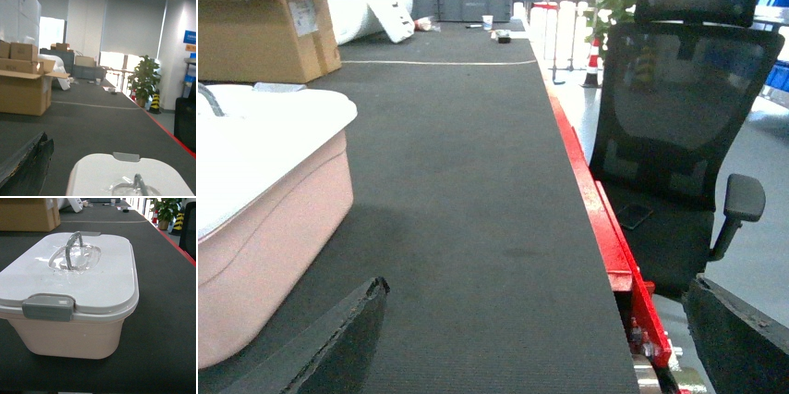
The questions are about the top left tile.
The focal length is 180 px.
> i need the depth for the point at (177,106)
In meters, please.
1.389
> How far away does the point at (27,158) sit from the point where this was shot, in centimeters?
7.7
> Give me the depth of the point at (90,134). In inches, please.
36.8
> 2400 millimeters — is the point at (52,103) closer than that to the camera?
Yes.
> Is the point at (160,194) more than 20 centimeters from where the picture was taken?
Yes.
